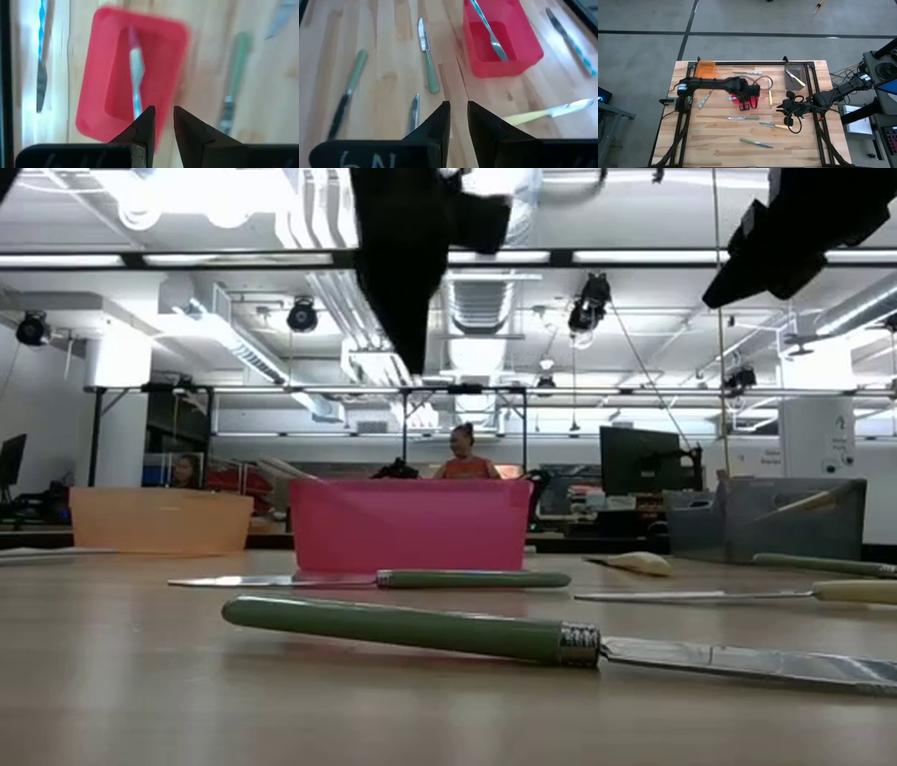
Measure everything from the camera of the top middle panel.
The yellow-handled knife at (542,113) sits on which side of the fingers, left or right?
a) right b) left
a)
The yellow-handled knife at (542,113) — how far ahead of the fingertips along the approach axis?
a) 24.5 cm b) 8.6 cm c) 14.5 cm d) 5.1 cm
c)
